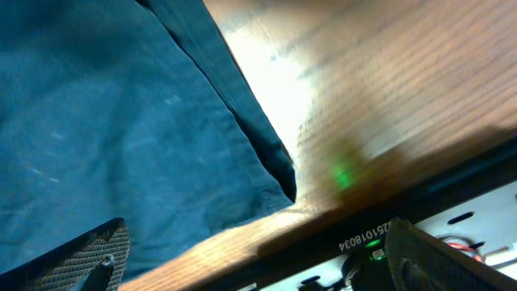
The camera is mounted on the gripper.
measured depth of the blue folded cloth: 14.3 cm
